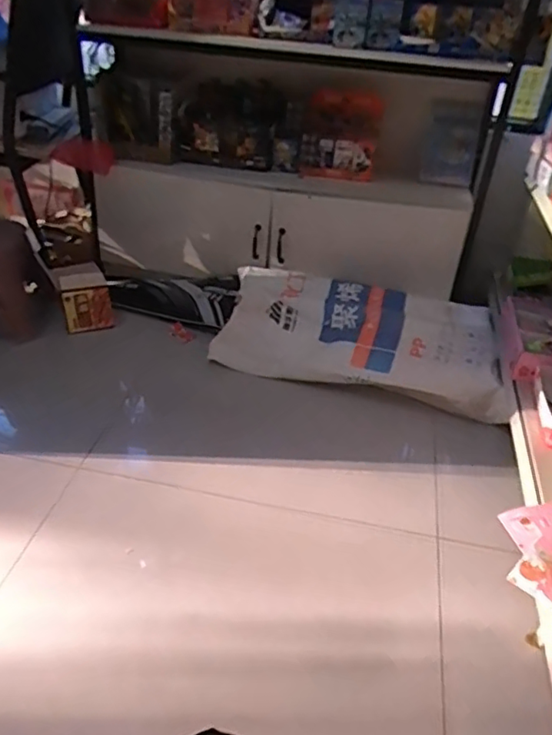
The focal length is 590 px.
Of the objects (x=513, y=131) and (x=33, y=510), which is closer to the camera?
(x=33, y=510)

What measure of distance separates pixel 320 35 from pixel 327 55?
0.246 feet

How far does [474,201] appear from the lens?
1669 millimetres

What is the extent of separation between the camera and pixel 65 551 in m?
1.08

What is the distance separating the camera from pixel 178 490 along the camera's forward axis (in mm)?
1266

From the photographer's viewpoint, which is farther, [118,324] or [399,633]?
[118,324]

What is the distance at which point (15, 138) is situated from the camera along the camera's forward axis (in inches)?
64.97

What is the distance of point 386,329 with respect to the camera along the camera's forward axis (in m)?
1.50

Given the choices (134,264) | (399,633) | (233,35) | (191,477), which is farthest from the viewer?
(134,264)

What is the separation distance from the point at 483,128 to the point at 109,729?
5.417 ft

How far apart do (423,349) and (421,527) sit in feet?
1.55

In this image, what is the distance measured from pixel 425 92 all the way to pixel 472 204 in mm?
332

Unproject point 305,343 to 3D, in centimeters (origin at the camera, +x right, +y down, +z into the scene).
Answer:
(7.9, -6.4, 157.1)

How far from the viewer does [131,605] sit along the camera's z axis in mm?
1023

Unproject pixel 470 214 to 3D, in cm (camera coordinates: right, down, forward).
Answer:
(55.0, -43.0, 167.6)

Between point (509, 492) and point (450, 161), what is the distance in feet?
3.14

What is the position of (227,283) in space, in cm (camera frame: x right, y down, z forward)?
(-14.1, -24.6, 172.7)

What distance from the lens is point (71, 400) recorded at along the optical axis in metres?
1.64

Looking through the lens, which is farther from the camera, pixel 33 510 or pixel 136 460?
pixel 136 460

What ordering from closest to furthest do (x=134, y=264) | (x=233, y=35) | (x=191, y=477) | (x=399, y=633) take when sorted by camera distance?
(x=399, y=633), (x=191, y=477), (x=233, y=35), (x=134, y=264)

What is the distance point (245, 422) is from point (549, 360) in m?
0.81

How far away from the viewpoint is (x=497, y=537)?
1131 mm

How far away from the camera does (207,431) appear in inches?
66.48
